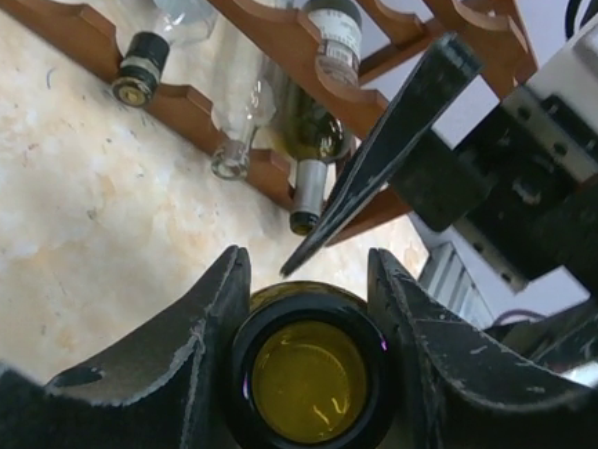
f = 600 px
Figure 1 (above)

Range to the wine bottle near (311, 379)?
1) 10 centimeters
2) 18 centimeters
1
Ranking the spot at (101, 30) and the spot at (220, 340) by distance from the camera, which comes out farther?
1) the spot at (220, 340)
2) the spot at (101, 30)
2
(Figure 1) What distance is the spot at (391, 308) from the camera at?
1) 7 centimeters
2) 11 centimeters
2
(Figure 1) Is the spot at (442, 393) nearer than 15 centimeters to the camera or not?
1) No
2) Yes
2
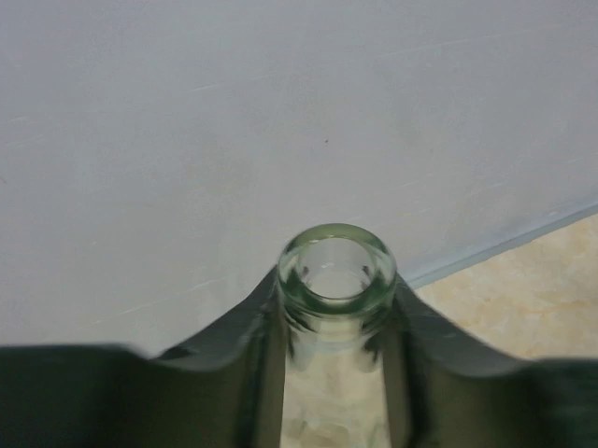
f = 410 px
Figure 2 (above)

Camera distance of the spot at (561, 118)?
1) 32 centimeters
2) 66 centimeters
1
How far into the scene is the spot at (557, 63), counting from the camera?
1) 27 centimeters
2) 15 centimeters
1
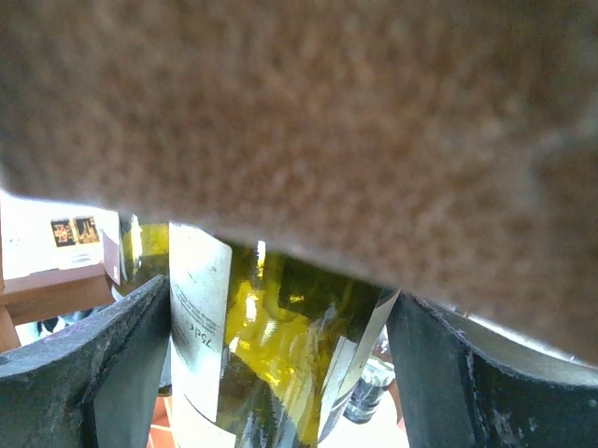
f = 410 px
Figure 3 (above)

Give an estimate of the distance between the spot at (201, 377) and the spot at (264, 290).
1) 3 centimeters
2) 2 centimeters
1
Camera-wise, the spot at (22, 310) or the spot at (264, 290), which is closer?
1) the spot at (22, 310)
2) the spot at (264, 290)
2
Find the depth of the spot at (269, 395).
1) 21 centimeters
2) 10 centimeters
2
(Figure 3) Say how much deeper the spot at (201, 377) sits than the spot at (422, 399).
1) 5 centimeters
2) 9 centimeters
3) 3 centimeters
3
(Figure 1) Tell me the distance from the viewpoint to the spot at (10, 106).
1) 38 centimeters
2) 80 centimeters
1
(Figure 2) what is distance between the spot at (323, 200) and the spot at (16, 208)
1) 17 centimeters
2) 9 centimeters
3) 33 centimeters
1
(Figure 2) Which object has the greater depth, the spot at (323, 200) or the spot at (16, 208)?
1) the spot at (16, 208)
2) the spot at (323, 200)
2
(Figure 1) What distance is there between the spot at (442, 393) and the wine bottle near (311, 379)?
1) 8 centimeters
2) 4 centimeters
2
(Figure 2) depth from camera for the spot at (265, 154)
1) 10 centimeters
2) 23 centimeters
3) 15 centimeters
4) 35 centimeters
2
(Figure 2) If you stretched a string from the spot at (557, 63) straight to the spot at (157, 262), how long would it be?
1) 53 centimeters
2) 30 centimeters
2
